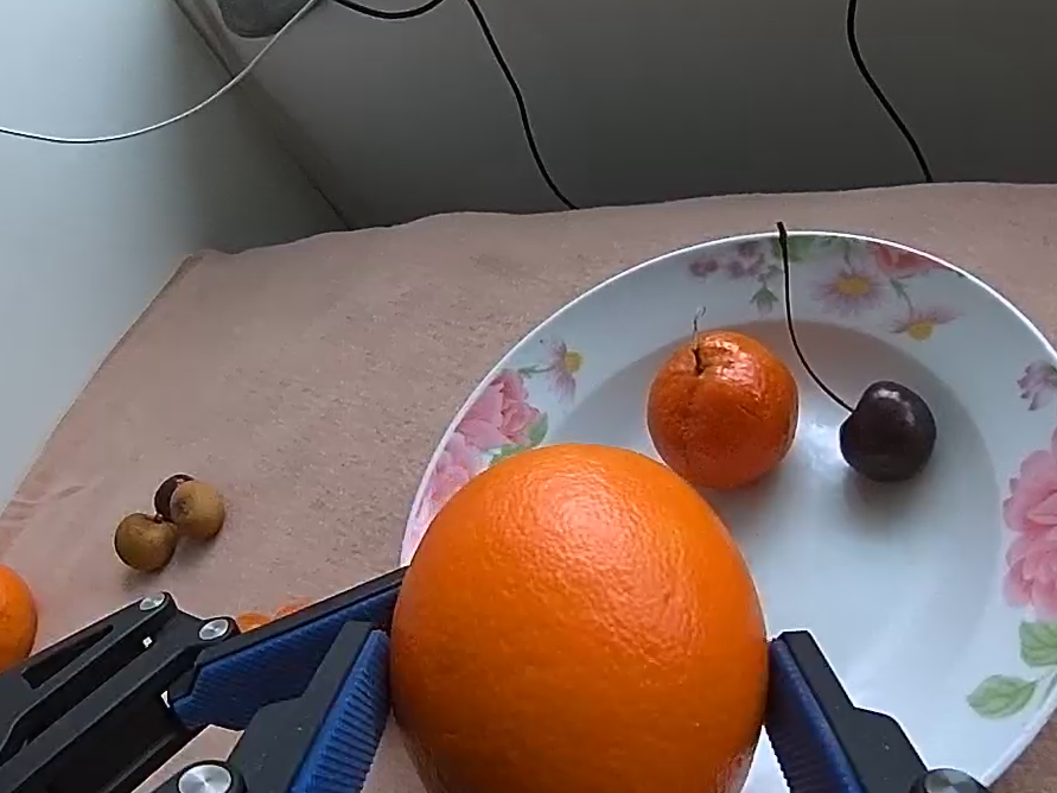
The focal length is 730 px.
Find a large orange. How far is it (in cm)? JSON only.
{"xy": [579, 648], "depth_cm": 9.5}
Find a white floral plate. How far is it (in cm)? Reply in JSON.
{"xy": [949, 595], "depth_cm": 14.9}
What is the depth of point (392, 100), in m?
0.48
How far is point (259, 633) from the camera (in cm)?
12.8
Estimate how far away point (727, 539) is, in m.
0.11
